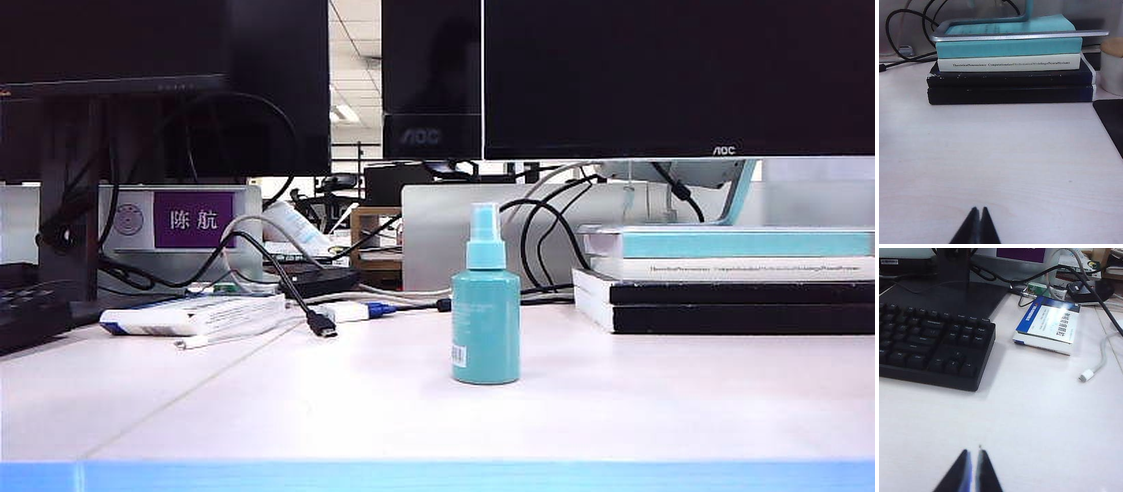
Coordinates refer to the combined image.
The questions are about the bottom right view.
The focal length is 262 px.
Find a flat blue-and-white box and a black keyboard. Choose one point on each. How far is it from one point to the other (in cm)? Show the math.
Flat blue-and-white box: at (1048, 324), depth ≈ 46.6 cm
Black keyboard: at (897, 339), depth ≈ 35.8 cm
Difference across the image ≈ 22.9 cm
Depth difference = 46.6 - 35.8 = 10.8 cm
Distance = sqrt(difference across the image^2 + depth difference^2) = sqrt(22.9^2 + 10.8^2) = 25.3 cm
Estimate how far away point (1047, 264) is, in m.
0.619
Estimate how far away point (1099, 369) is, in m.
0.398
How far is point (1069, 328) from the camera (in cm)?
46.0
